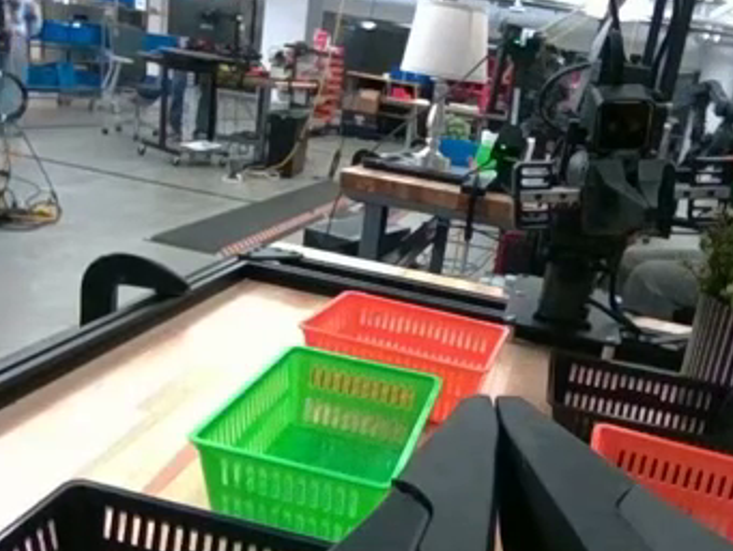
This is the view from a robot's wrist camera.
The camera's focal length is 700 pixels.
[request] In this picture, how far from the camera is point (x=609, y=328)?
A: 738 mm
B: 437 mm
[reply] A
[request] Can you tell me which is farther away, point (x=138, y=472) or point (x=74, y=207)?
A: point (x=74, y=207)
B: point (x=138, y=472)
[reply] A
[request] Which is nearest the camera out of point (x=482, y=343) and point (x=67, y=89)?
A: point (x=482, y=343)
B: point (x=67, y=89)
[reply] A
[request] How far back from the lens is point (x=469, y=530)?
A: 36 mm
B: 62 mm
[reply] B
[request] Estimate how far from the lens point (x=185, y=336) is.
A: 642 mm
B: 1186 mm
[reply] A
